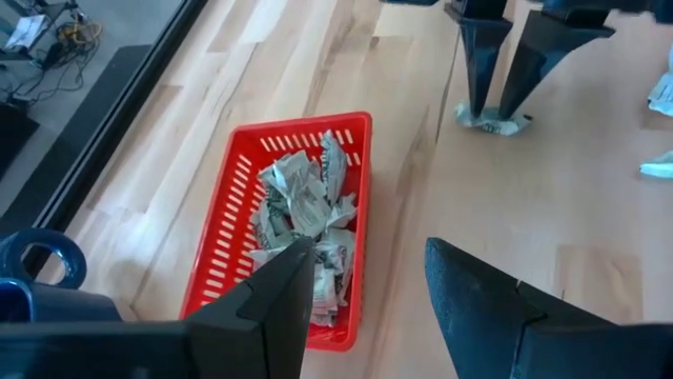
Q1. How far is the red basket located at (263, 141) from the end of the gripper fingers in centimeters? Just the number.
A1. 18.6

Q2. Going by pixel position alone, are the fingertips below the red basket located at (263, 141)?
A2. yes

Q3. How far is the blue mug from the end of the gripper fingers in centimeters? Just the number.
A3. 23.0

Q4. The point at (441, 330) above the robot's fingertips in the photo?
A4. no

